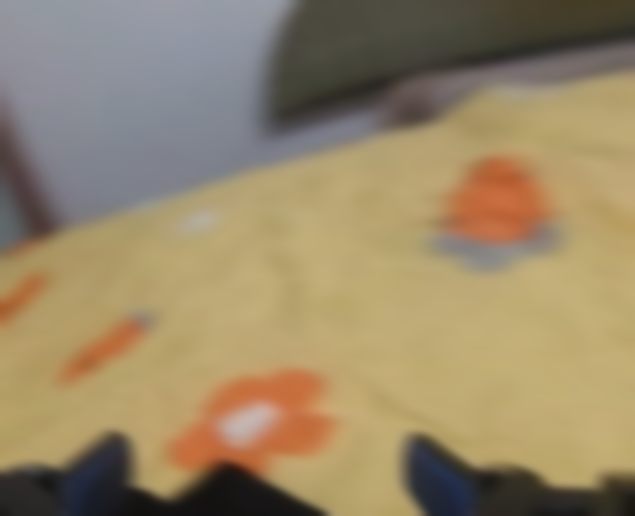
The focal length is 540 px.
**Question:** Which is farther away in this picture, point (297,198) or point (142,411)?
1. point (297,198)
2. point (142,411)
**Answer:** 1.

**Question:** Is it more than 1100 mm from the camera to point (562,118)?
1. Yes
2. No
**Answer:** 2.

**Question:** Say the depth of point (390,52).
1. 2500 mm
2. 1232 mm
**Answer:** 2.

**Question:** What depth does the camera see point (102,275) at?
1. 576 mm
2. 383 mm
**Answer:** 1.

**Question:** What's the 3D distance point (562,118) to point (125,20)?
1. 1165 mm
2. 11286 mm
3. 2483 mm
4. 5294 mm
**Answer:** 1.

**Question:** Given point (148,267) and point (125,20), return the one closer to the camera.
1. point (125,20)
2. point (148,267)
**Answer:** 2.

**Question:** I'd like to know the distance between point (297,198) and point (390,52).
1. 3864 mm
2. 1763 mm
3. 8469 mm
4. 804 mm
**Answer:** 4.

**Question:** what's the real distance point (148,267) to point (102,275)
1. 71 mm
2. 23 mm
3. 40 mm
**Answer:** 1.

